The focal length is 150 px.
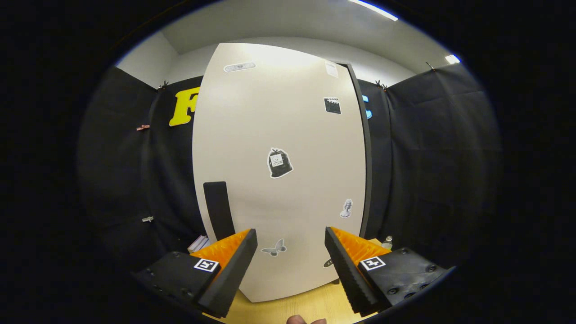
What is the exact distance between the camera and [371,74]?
844 mm

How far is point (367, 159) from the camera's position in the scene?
0.318m

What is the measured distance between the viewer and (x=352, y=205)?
31.1cm

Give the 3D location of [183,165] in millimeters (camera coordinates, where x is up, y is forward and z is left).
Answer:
(17, 704, 638)

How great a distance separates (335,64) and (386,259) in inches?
17.98

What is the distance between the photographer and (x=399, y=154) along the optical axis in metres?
0.823

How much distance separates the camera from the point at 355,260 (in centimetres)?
7.9

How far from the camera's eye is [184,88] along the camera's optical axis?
671 millimetres

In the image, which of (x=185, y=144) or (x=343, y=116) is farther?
(x=185, y=144)

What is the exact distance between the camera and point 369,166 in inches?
12.63

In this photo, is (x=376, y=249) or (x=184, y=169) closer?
(x=376, y=249)

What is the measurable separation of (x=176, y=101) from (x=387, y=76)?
1.719 m

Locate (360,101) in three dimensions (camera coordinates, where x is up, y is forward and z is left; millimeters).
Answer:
(190, 308, -172)

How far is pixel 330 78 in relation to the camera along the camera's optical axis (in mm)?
281

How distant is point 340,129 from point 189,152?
2.688 ft

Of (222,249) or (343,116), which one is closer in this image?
(222,249)

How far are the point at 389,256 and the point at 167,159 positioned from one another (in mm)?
1043

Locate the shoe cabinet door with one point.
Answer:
[278, 135]
